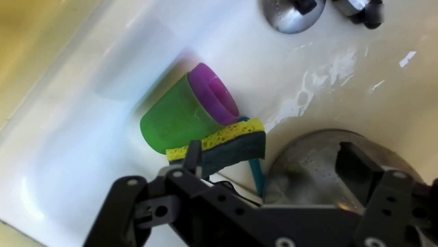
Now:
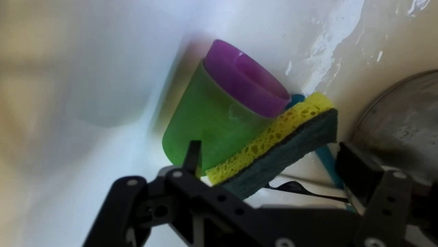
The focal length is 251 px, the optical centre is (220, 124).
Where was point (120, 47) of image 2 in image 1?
[132, 45]
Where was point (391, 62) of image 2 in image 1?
[313, 115]
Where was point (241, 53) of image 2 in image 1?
[216, 76]
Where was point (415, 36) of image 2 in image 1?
[331, 102]
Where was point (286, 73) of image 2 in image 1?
[242, 100]
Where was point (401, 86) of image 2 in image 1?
[315, 132]
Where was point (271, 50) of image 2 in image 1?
[237, 81]
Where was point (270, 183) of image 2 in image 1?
[210, 177]
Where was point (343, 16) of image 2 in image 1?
[289, 75]
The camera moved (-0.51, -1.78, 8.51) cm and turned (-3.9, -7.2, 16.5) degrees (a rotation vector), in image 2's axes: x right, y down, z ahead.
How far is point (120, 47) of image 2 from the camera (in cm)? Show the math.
In image 1: (132, 45)
Lens distortion: small
With the camera's turn undone = (132, 45) rotated by (3.9, 7.2, -16.5) degrees = (144, 53)
Disparity in x = 144 - 120 = 24 px
Pixels from centre = 144 - 220 = -76 px
Depth = (focal length * move right - pixels from centre * move ahead) / disparity = (251 * (-0.51) - (-76) * 8.51) / 24 = (-128.01 - (-646.76)) / 24 = 518.75 / 24 = 21.6 cm
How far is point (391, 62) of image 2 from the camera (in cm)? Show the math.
In image 1: (313, 115)
Lens distortion: small
With the camera's turn undone = (313, 115) rotated by (3.9, 7.2, -16.5) degrees = (342, 65)
Disparity in x = 342 - 391 = -49 px
Pixels from centre = 342 - 220 = 122 px
Depth = (focal length * move right - pixels from centre * move ahead) / disparity = (251 * (-0.51) - 122 * 8.51) / (-49) = (-128.01 - 1038.22) / (-49) = -1166.23 / (-49) = 23.8 cm
